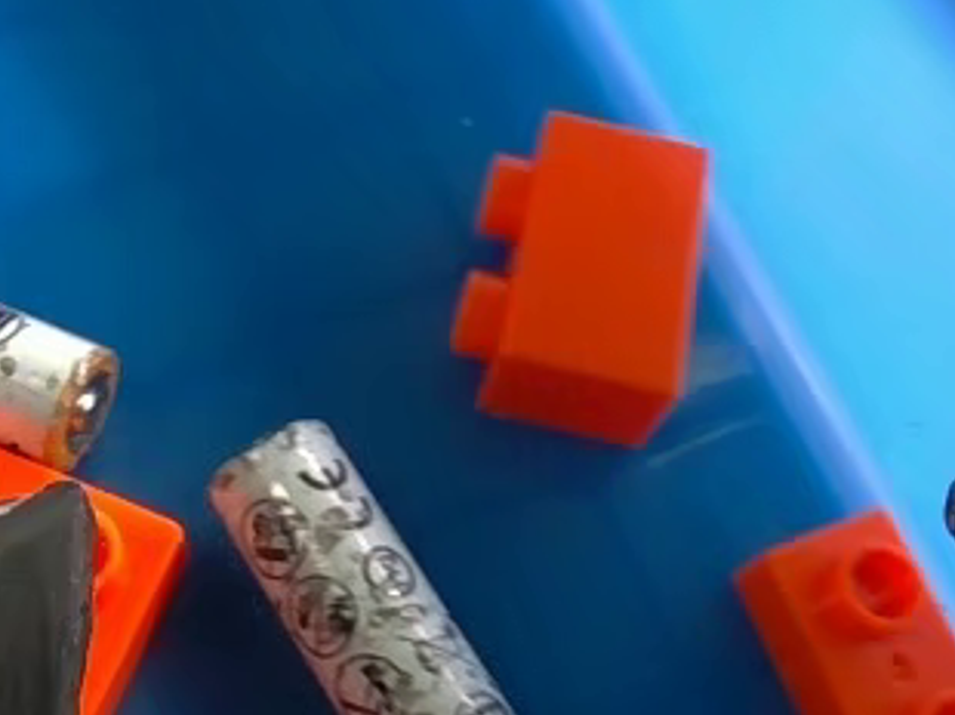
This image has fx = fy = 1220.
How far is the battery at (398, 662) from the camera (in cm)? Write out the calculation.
True size ≈ 1.4 cm
Opposite edges: (332, 705), (457, 625)
Apparent size = √((457 − 332)² + (705 − 625)²) = 148 px
Depth = focal length × true size / apparent size = 1220 × 1.4 / 148 = 11.5 cm
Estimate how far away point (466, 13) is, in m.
0.16
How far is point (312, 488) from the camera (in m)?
0.12
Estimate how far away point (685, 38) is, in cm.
15.5
